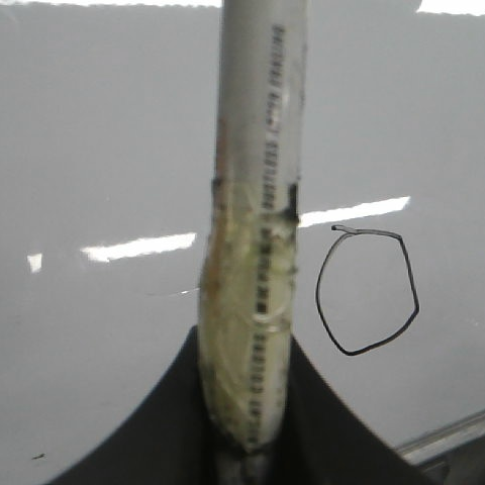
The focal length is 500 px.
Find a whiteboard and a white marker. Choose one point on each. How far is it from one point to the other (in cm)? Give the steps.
Whiteboard: pixel (70, 152), depth ~ 30.2 cm
White marker: pixel (257, 203), depth ~ 6.9 cm
Offset across the image ~ 11.3 cm
Depth offset = 30.2 - 6.9 = 23.3 cm
Straight-line distance = sqrt(offset across the image**2 + depth offset**2) = sqrt(11.3**2 + 23.3**2) = 25.9 cm
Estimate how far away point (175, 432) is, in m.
0.072
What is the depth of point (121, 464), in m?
0.064
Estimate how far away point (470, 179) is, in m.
0.442
